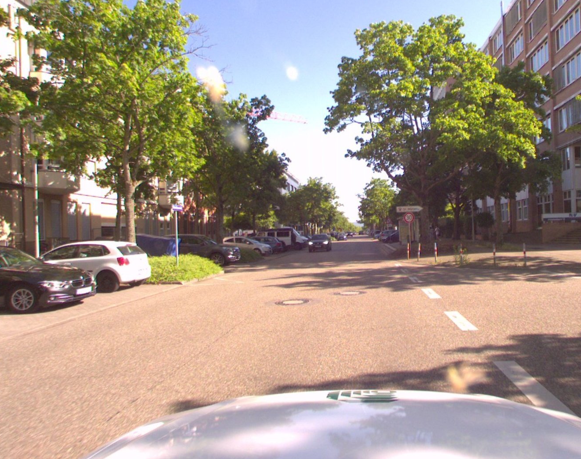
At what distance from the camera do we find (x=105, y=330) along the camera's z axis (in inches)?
312

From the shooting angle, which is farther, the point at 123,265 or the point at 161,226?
the point at 161,226

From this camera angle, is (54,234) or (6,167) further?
(54,234)

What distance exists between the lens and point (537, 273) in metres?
12.5

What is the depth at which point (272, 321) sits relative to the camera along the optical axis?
7325 millimetres

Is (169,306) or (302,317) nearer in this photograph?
(302,317)

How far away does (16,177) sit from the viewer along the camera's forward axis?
25406 mm

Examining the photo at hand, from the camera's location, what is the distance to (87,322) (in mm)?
9061

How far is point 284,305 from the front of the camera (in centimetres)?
894

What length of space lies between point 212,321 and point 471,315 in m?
4.52

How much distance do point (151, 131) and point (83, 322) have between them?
7.74 m

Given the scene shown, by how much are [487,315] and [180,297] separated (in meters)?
7.77

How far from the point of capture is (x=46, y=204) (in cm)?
2756

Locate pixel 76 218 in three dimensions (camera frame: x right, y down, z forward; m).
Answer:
(-13.43, -0.70, 30.10)

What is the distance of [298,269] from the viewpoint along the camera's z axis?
1818 cm

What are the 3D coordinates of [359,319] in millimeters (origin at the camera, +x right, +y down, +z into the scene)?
(1187, 1482, 7060)

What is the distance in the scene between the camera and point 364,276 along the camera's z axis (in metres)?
14.0

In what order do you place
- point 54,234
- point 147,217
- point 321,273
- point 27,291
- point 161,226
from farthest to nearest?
1. point 161,226
2. point 147,217
3. point 54,234
4. point 321,273
5. point 27,291

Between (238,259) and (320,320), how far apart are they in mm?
16071

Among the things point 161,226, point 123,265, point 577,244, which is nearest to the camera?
point 123,265

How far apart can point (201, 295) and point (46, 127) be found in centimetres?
666

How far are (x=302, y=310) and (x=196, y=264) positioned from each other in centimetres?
982

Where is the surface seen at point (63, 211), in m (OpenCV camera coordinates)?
(-13.60, -1.08, 28.92)
